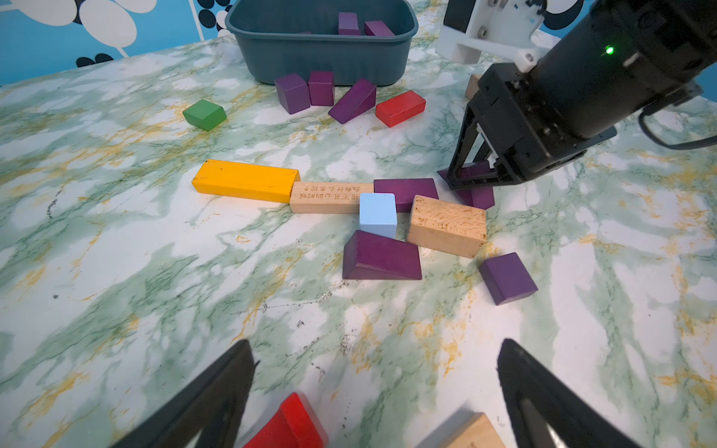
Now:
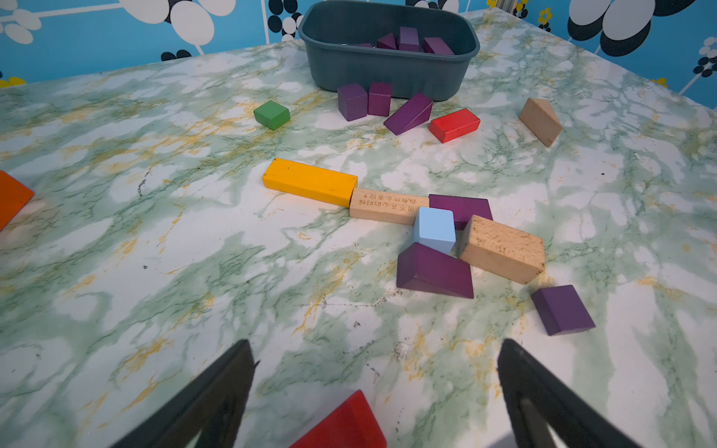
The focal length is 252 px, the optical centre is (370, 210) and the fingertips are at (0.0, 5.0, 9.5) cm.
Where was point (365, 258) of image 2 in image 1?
[308, 254]
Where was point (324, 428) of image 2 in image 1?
[261, 437]
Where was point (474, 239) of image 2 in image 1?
[416, 219]
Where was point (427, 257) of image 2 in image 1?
[371, 243]
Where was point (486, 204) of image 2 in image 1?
[431, 183]
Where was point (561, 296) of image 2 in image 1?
[505, 264]
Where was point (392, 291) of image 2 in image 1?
[338, 283]
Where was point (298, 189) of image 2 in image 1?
[233, 190]
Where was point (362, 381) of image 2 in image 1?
[306, 382]
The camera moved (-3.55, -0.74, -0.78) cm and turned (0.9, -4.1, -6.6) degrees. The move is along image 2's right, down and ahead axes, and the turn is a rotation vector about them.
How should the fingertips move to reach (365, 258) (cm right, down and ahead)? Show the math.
In image 1: (308, 254)
Lens distortion: small
Without the rotation = (308, 254) rotated by (-0.9, 4.1, 6.6) degrees = (322, 251)
Shift in x = 322 - 365 = -43 px
Pixels from centre = 322 - 370 = -48 px
Depth = (focal length * move right - pixels from centre * move ahead) / shift = (252 * (-3.55) - (-48) * (-0.78)) / (-43) = (-894.6 - 37.44) / (-43) = -932.04 / (-43) = 21.7 cm
Right of the camera ≈ -0.5 cm
Down from the camera ≈ 3.9 cm
Offset = (right, down, depth) - fingertips = (-0.5, 3.9, 21.7) - (0.0, 5.0, 9.5) = (-0.5, -1.1, 12.2) cm
If I closed now, would that point be between the fingertips? no
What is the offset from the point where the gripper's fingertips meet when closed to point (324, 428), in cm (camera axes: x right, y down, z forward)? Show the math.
In image 1: (261, 437)
Lens distortion: small
Without the rotation = (261, 437) rotated by (-0.9, 4.1, 6.6) degrees = (256, 424)
Shift in x = 256 - 324 = -68 px
Pixels from centre = 256 - 370 = -114 px
Depth = (focal length * move right - pixels from centre * move ahead) / shift = (252 * (-3.55) - (-114) * (-0.78)) / (-68) = (-894.6 - 88.92) / (-68) = -983.52 / (-68) = 14.5 cm
Right of the camera ≈ -2.7 cm
Down from the camera ≈ 11.8 cm
Offset = (right, down, depth) - fingertips = (-2.7, 11.8, 14.5) - (0.0, 5.0, 9.5) = (-2.7, 6.8, 5.0) cm
If I closed now, would that point be between the fingertips? no
